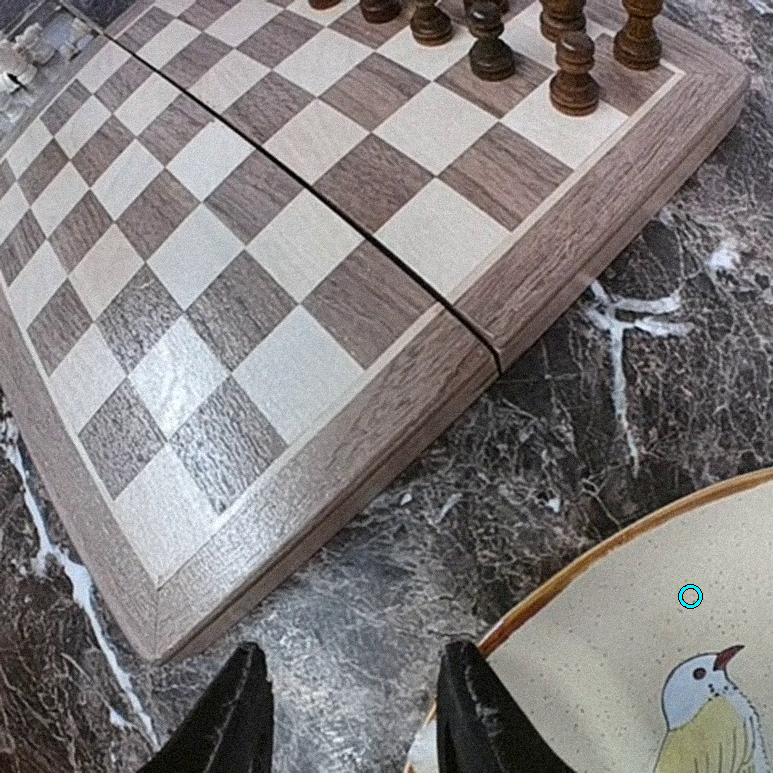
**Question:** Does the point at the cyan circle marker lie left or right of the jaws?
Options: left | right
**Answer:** right

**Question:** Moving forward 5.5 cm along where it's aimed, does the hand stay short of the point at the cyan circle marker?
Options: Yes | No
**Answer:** No

